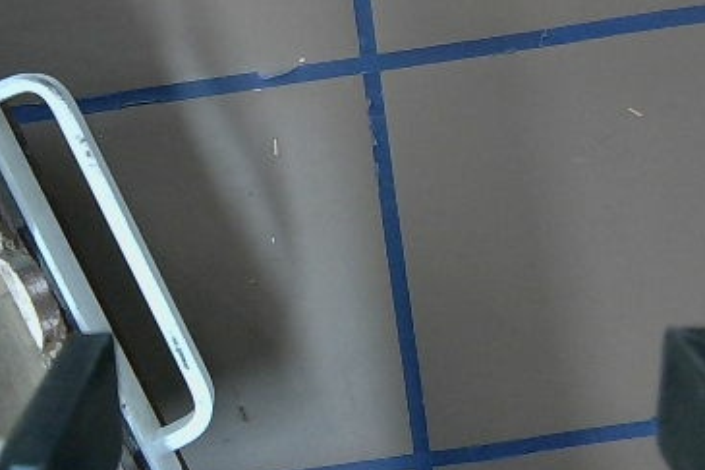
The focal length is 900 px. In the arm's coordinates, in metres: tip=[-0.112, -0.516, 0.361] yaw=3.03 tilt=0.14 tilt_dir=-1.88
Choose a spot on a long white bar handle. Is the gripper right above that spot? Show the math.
Long white bar handle: pixel (159, 441)
Spot straight below the gripper: (341, 158)
Offset right in the picture ~ -0.079 m
Offset up in the picture ~ -0.098 m
Picture right, in the arm's axes = (cos(yaw), sin(yaw)) = (cos(3.03), sin(3.03)) = (-0.994, 0.111)
Picture up, in the arm's axes = (-sin(yaw), cos(yaw)) = (-0.111, -0.994)
Move = offset right * picture right + offset up * picture up = -0.079 * (-0.994, 0.111) + (-0.098) * (-0.111, -0.994) = (0.089, 0.089) m
New position = tip + move = (-0.112, -0.516) + (0.089, 0.089) = (-0.023, -0.427) m
Distance to move = sqrt(0.089**2 + 0.089**2) = 0.126 m
Lined up (within 0.02 m)? 0.126 >= 0.02, so no
